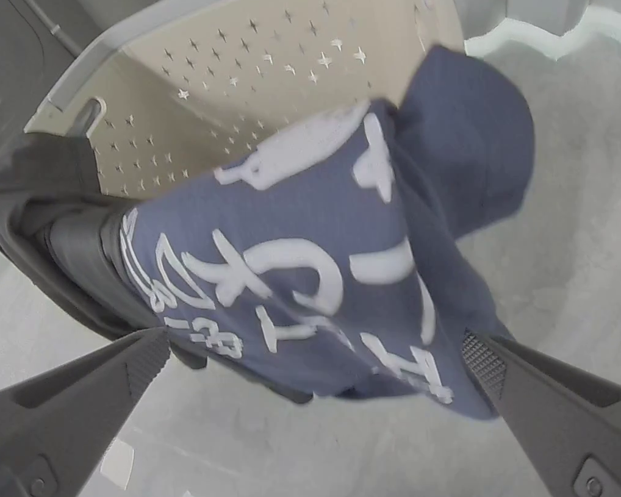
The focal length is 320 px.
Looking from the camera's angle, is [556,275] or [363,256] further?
[556,275]

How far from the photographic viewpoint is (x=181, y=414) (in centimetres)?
45.4

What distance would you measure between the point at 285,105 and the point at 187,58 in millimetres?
135

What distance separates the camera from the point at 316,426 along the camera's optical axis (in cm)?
39.1

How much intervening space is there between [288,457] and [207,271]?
0.379 m

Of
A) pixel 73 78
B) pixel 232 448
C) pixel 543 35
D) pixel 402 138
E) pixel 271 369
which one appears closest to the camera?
pixel 402 138

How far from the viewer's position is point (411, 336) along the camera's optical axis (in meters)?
0.098

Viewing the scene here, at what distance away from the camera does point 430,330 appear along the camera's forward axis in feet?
0.311

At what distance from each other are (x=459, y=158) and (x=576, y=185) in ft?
1.508

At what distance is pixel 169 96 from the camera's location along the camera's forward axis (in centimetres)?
36.6

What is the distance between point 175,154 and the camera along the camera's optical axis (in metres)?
0.424

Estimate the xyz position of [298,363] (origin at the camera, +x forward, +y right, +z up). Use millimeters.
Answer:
(192, -7, -70)

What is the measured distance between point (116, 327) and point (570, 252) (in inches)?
20.67

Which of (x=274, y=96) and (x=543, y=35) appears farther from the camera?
(x=543, y=35)

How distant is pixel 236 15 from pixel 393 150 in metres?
0.293

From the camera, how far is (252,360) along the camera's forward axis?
192 mm

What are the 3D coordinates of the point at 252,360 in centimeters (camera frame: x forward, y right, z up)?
(19.0, -3.4, -6.8)

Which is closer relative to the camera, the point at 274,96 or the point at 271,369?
the point at 271,369

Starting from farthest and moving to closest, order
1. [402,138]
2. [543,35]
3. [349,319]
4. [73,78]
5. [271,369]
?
[543,35] → [73,78] → [271,369] → [349,319] → [402,138]

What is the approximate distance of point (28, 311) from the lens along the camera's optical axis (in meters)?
0.685

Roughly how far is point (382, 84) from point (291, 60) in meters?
0.104

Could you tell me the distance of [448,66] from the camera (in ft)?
0.266

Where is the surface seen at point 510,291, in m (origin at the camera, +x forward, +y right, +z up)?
(0.370, 0.251, -0.065)
